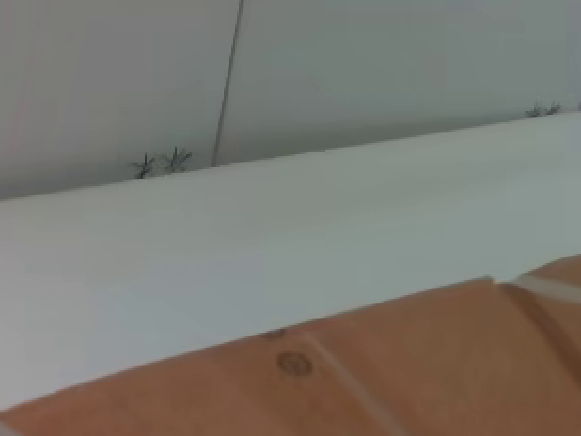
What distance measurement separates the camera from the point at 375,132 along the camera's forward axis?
3.171 ft

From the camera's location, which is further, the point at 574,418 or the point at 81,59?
the point at 81,59

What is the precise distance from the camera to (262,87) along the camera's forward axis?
2.848 feet

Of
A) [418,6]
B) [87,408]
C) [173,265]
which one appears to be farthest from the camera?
[418,6]

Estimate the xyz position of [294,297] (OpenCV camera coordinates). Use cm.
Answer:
(0.2, 5.0, 70.9)

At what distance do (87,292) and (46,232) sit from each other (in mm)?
79

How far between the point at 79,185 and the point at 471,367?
1.052 feet

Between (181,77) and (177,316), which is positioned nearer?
(177,316)

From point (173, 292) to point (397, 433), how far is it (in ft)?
0.588

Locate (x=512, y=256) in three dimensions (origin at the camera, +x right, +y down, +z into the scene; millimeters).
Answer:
(156, 27, 803)

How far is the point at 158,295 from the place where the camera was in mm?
688

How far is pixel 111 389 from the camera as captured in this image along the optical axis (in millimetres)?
583

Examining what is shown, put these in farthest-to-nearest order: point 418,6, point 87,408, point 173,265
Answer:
point 418,6 → point 173,265 → point 87,408

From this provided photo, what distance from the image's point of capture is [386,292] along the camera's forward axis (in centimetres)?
73.4

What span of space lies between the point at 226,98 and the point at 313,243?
0.146 metres

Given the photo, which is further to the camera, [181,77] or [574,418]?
[181,77]

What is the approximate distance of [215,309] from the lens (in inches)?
26.91

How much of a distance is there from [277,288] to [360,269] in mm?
67

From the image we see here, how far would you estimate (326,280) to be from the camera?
0.734m

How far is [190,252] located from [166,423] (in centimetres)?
19.4

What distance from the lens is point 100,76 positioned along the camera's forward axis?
78.1 centimetres

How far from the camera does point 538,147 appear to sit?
1.011 metres

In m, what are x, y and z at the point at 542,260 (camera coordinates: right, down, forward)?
(0.178, 0.030, 0.805)
